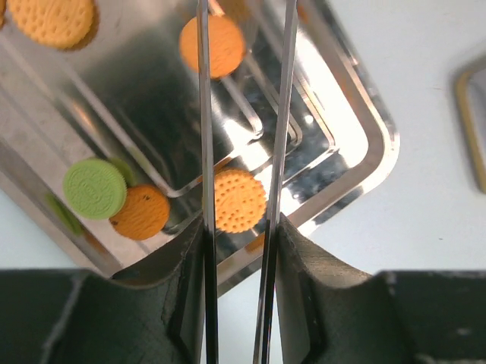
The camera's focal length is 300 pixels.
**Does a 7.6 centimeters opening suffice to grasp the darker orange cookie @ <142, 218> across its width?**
Yep

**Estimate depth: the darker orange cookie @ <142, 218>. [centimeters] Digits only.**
22

